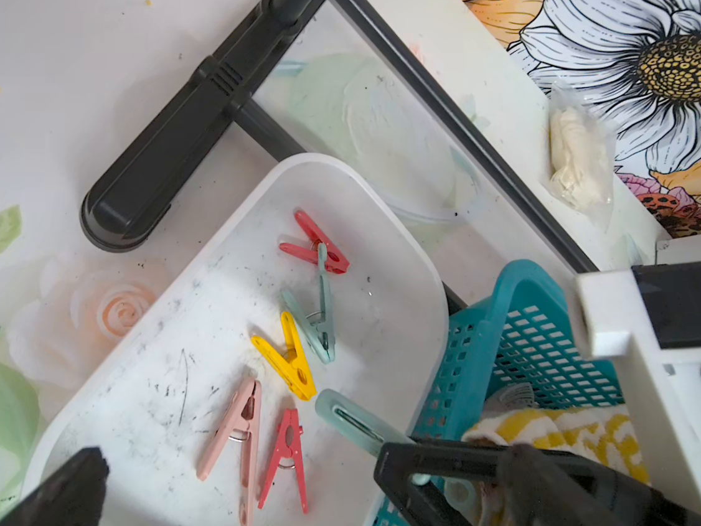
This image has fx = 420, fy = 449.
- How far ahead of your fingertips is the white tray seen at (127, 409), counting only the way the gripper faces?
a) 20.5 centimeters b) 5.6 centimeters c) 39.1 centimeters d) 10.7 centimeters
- d)
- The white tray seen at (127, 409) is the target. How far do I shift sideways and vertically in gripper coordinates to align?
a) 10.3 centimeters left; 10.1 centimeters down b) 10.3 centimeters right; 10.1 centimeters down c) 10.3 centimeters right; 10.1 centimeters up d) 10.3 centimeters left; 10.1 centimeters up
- a)
